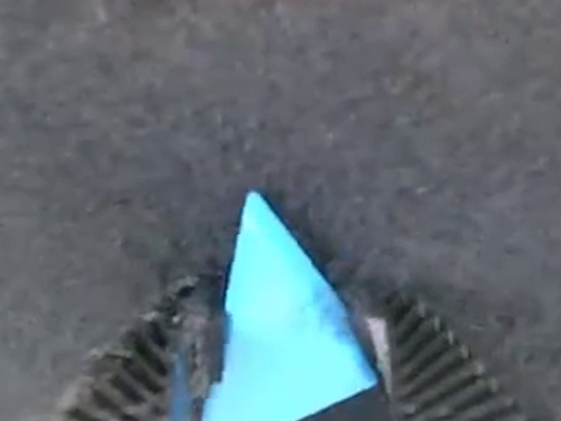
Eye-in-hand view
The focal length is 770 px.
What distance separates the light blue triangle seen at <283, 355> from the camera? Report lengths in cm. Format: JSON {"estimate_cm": 11.5}
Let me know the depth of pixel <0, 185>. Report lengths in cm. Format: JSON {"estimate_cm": 11.7}
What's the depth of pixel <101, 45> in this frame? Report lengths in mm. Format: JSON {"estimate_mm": 104}
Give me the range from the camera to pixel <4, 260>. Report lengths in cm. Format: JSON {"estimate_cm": 12.4}
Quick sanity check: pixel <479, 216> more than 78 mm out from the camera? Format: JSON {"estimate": true}
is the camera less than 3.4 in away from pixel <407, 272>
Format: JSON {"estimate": false}
